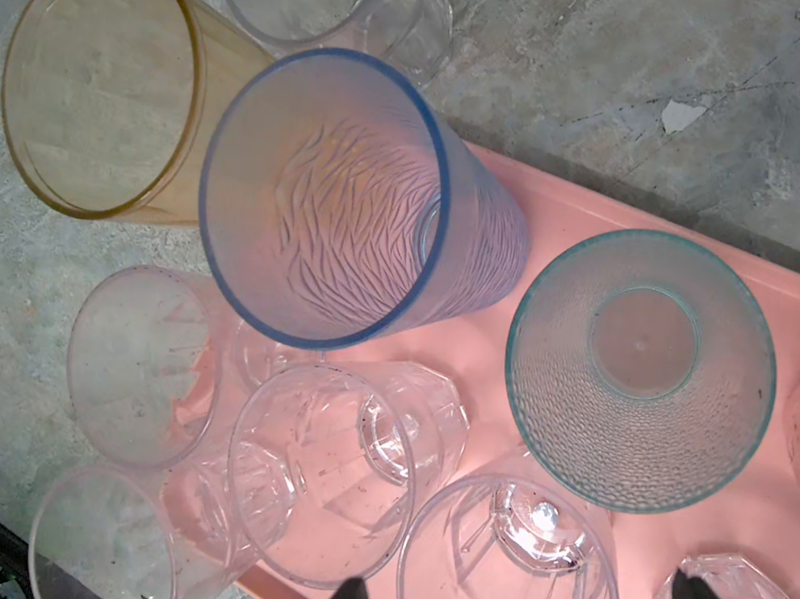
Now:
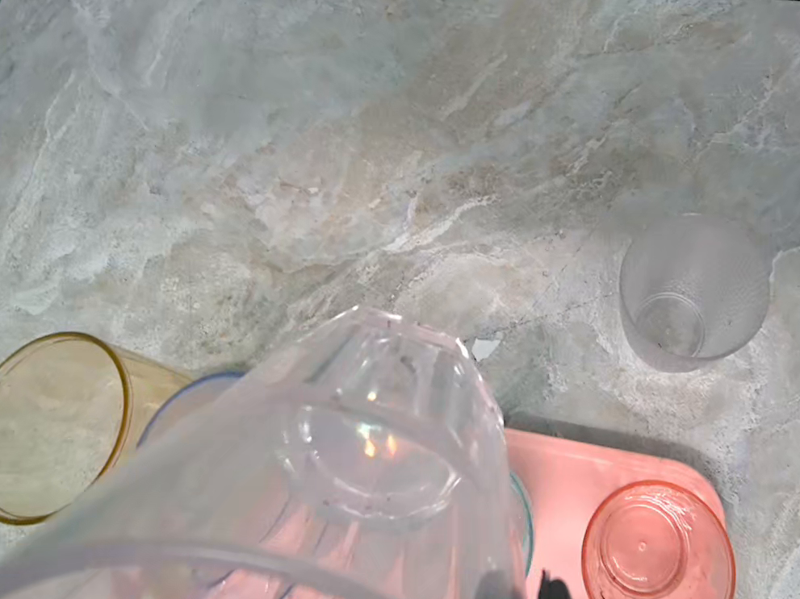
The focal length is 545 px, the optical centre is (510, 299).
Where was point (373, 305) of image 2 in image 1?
[531, 28]
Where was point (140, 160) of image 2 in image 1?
out of view
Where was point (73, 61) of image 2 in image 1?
out of view
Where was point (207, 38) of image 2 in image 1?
out of view
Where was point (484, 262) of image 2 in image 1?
out of view
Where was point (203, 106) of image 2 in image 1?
out of view
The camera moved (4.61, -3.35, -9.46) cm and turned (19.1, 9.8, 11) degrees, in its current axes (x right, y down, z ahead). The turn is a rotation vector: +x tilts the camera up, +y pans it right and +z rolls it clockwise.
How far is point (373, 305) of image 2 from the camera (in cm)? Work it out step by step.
Same point in image 1: (531, 28)
Lens distortion: small, but non-square pixels can throw off triangulation
Depth ≈ 41.1 cm
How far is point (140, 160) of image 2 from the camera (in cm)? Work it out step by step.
Same point in image 1: out of view, so can't triangulate
Depth ≈ 47.1 cm
